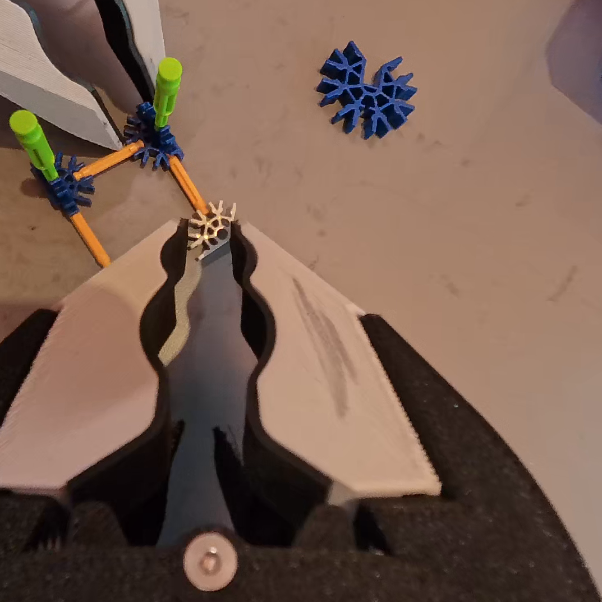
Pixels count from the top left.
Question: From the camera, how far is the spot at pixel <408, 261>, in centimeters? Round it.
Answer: The estimated depth of the spot at pixel <408, 261> from the camera is 18 cm.

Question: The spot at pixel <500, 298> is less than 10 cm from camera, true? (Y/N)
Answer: N

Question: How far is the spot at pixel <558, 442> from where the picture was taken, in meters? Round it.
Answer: The range from the camera to the spot at pixel <558, 442> is 0.19 m.

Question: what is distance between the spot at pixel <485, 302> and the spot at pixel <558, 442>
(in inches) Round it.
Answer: The spot at pixel <558, 442> lies at a distance from the spot at pixel <485, 302> of about 2 in.

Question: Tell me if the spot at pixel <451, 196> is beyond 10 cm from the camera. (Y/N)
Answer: Y

